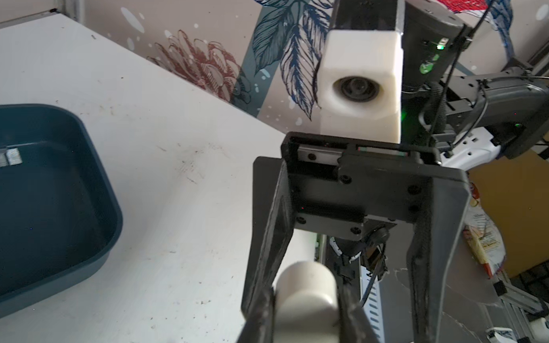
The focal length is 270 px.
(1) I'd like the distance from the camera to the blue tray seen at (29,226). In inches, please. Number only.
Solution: 14.8
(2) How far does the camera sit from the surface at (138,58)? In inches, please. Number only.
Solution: 25.9
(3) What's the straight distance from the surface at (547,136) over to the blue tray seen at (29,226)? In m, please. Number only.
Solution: 1.002
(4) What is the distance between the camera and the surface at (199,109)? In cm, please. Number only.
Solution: 63.3
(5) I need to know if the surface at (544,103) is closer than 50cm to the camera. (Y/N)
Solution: Y
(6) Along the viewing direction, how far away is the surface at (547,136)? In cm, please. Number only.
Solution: 58.0
